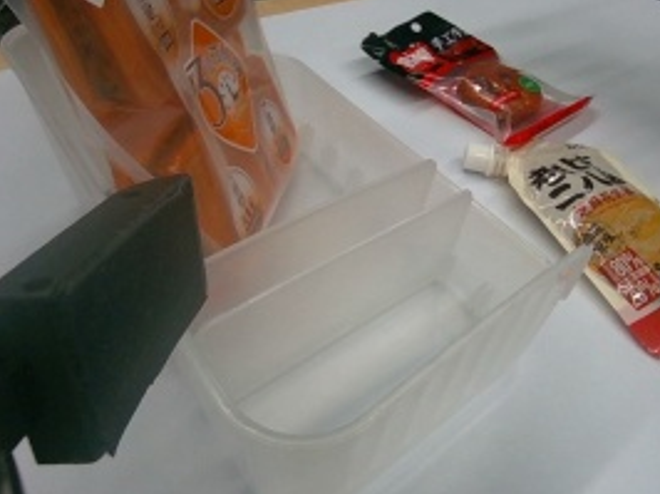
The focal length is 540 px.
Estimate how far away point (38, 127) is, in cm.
33.1
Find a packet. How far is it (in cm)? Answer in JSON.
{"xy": [430, 50], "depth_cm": 41.8}
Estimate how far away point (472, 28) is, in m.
0.502
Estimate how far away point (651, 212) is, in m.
0.312
